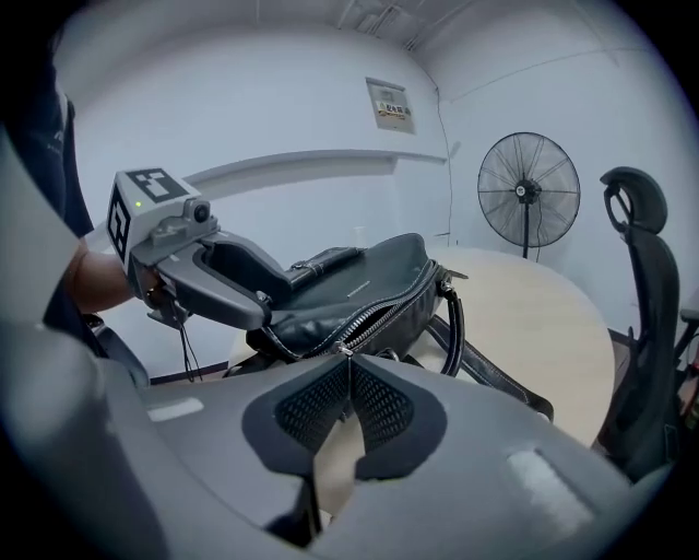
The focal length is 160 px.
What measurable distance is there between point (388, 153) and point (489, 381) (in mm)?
1496

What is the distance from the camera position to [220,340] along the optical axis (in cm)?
111.3

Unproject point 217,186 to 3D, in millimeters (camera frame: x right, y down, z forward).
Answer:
(-872, -584, 829)

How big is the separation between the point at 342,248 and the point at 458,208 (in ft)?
5.353

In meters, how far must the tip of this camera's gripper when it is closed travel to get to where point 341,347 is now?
0.017

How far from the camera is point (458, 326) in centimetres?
17.2

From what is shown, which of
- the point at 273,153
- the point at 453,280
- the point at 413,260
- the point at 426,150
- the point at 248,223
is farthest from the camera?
the point at 426,150

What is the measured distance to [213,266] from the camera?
150mm

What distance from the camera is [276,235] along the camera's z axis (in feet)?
3.488

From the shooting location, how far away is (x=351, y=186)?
117.8 cm

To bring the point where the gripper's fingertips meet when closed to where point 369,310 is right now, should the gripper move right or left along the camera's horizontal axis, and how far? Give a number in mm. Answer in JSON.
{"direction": "right", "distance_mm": 23}

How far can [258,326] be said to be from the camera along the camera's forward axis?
11.0 centimetres

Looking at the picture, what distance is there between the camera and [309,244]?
116.5 centimetres

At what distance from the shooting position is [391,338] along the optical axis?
142mm

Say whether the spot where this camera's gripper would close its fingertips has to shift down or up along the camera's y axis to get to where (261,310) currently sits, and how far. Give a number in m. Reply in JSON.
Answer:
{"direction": "up", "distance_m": 0.028}

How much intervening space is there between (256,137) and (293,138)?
0.232 m

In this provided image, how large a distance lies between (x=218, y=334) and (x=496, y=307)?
1.660 metres

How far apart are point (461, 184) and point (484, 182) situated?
47.5cm

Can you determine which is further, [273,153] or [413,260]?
[273,153]

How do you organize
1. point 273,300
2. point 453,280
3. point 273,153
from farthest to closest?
1. point 273,153
2. point 453,280
3. point 273,300

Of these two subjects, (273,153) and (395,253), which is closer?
(395,253)

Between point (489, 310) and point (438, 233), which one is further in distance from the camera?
point (438, 233)

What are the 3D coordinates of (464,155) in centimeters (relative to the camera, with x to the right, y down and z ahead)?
(106.8, -112.6, 116.4)

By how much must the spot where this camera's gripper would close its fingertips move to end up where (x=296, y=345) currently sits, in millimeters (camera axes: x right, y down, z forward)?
(-34, -1, 8)

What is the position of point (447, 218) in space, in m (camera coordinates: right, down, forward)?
(0.973, -0.581, 1.484)

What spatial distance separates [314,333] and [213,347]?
5.299ft

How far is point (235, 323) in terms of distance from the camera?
0.104 m
